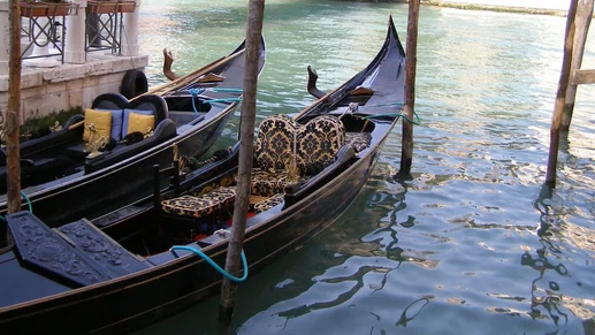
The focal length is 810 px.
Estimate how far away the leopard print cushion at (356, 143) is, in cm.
504.9
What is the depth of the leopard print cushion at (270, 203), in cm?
391.6
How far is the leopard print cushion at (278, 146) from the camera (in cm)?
448.8
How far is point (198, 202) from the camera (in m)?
3.705
